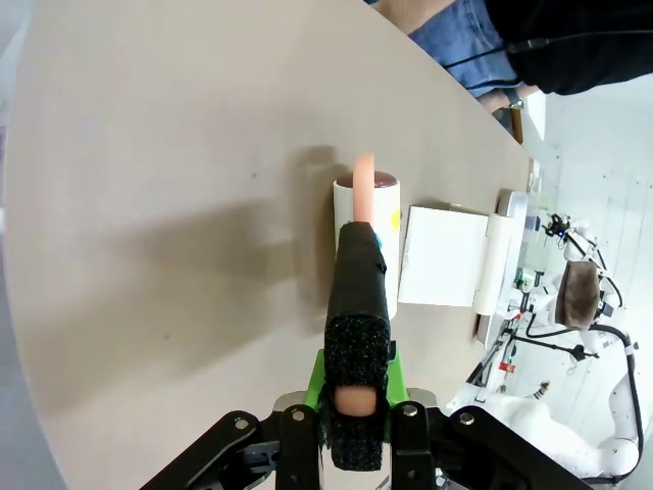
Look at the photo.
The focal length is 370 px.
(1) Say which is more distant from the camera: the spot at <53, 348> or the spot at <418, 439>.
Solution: That would be the spot at <53, 348>.
